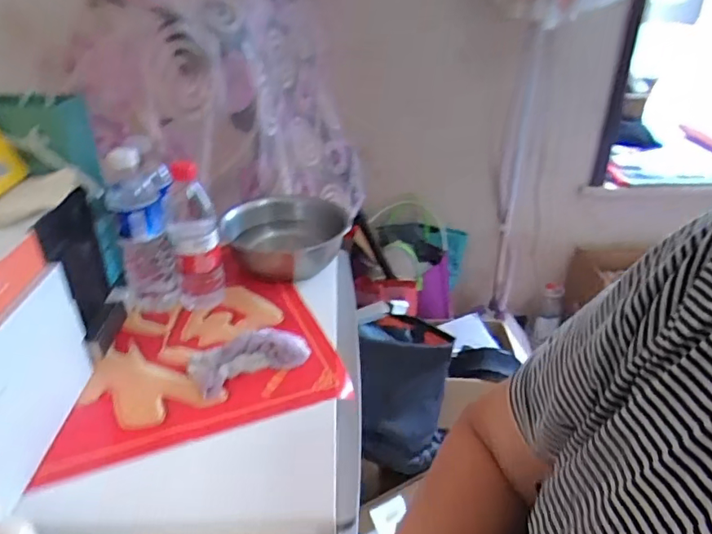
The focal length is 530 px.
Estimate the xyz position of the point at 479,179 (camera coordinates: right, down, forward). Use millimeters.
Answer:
(465, -328, 1975)

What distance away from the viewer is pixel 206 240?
0.697 m

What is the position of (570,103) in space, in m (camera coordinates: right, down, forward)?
(0.690, -0.525, 1.693)

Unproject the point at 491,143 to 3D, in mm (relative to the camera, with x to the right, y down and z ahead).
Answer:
(449, -409, 1746)

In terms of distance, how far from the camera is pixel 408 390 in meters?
1.195

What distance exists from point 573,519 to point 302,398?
1.201 feet

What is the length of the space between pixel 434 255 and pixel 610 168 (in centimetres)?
70.9

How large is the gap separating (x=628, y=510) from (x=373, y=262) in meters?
1.421

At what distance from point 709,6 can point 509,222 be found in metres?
1.060

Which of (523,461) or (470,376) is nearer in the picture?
(523,461)

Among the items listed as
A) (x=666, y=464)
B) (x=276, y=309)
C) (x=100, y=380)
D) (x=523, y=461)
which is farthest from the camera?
(x=276, y=309)

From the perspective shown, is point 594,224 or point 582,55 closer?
point 582,55

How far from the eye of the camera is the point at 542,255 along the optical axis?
6.075 feet

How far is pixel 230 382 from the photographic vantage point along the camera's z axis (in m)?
0.605

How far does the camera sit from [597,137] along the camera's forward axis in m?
1.796

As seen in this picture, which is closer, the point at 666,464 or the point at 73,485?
the point at 666,464

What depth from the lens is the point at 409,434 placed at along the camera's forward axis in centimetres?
121.2

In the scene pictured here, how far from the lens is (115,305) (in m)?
0.711

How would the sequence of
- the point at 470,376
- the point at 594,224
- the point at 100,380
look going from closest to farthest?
the point at 100,380 → the point at 470,376 → the point at 594,224

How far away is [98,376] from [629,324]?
1.844ft

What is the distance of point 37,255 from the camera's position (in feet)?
1.726

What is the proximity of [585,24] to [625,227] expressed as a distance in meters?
0.713

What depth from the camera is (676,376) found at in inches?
9.54
